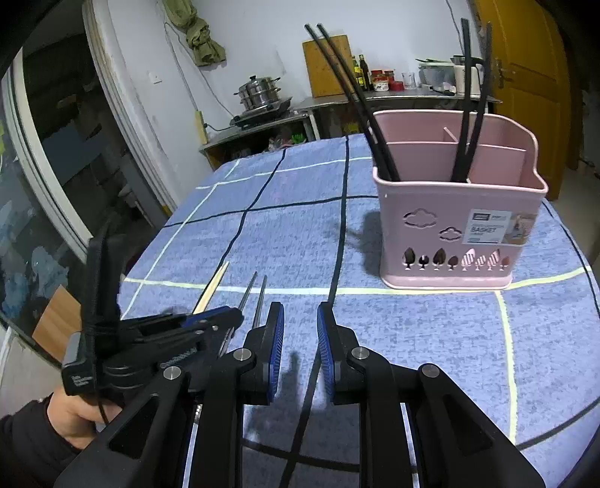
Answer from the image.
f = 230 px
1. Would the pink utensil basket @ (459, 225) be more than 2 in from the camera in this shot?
Yes.
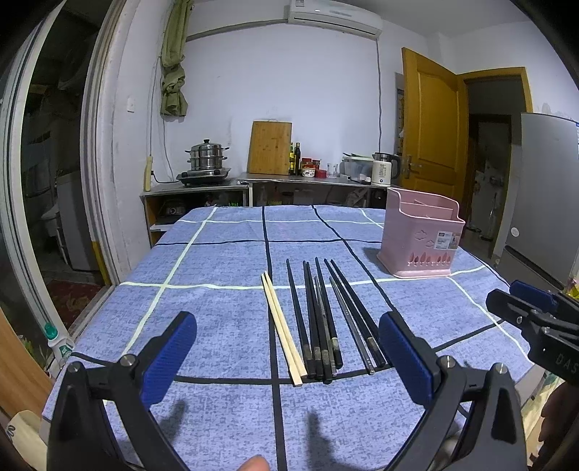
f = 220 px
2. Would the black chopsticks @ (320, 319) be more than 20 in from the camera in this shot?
No.
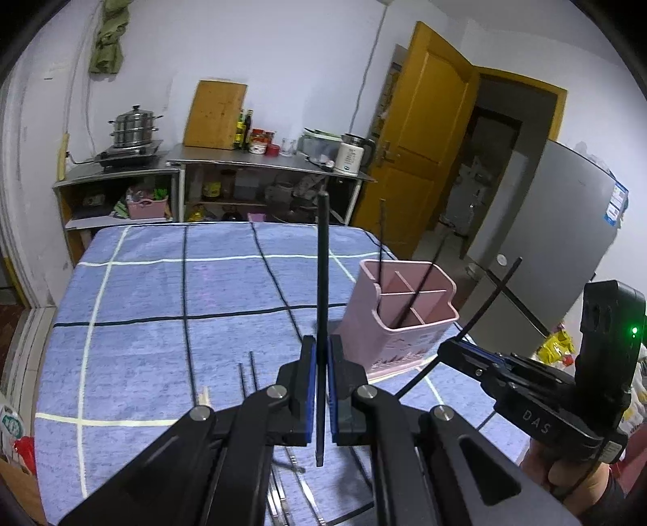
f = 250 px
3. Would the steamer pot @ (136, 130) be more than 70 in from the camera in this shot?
No.
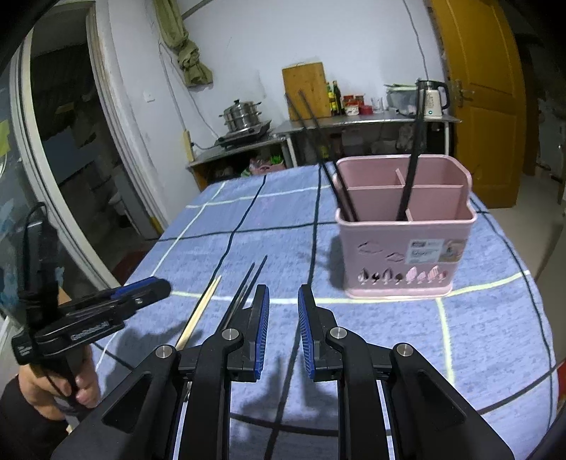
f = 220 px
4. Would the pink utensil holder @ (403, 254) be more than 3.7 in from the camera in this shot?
Yes.
